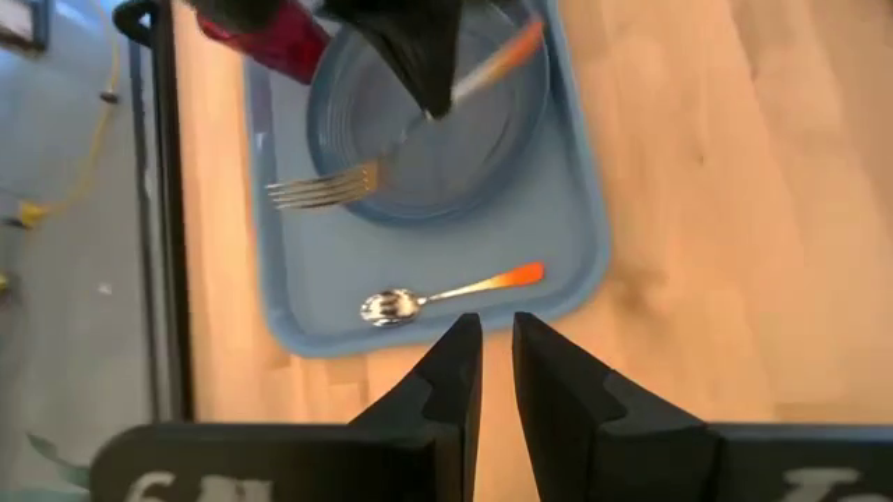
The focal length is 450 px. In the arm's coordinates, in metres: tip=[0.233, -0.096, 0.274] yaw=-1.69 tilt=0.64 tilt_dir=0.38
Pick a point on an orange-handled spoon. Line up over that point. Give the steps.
Orange-handled spoon: at (447, 294)
Going straight down, the gripper lands at: (581, 343)
Error right in the image: about -0.113 m
Error up in the image: about 0.044 m
Image right, in the arm's axes = (cos(yaw), sin(yaw)) = (cos(-1.69), sin(-1.69)) = (-0.119, -0.993)
Image up, in the arm's axes = (-sin(yaw), cos(yaw)) = (0.993, -0.119)
Move = error right * image right + error up * image up = -0.113 * (-0.119, -0.993) + 0.044 * (0.993, -0.119) = (0.057, 0.107) m
Goal = tip + move = (0.233, -0.096) + (0.057, 0.107) = (0.290, 0.011) m
Distance to move = sqrt(0.057^2 + 0.107^2) = 0.121 m
Already lined up (within 0.02 m)? 0.121 >= 0.02, so no
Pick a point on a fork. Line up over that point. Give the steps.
Fork: at (328, 183)
Going straight down, the gripper lands at: (581, 343)
Error right in the image: about -0.235 m
Error up in the image: about 0.161 m
Image right, in the arm's axes = (cos(yaw), sin(yaw)) = (cos(-1.69), sin(-1.69)) = (-0.119, -0.993)
Image up, in the arm's axes = (-sin(yaw), cos(yaw)) = (0.993, -0.119)
Move = error right * image right + error up * image up = -0.235 * (-0.119, -0.993) + 0.161 * (0.993, -0.119) = (0.188, 0.214) m
Goal = tip + move = (0.233, -0.096) + (0.188, 0.214) = (0.421, 0.118) m
Distance to move = sqrt(0.188^2 + 0.214^2) = 0.285 m
Already lined up (within 0.02 m)? 0.285 >= 0.02, so no
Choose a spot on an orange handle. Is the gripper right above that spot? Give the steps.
Orange handle: at (509, 52)
Going straight down, the gripper lands at: (581, 343)
Error right in the image: about -0.043 m
Error up in the image: about 0.256 m
Image right, in the arm's axes = (cos(yaw), sin(yaw)) = (cos(-1.69), sin(-1.69)) = (-0.119, -0.993)
Image up, in the arm's axes = (-sin(yaw), cos(yaw)) = (0.993, -0.119)
Move = error right * image right + error up * image up = -0.043 * (-0.119, -0.993) + 0.256 * (0.993, -0.119) = (0.259, 0.012) m
Goal = tip + move = (0.233, -0.096) + (0.259, 0.012) = (0.492, -0.084) m
Distance to move = sqrt(0.259^2 + 0.012^2) = 0.259 m
Lined up (within 0.02 m)? 0.259 >= 0.02, so no
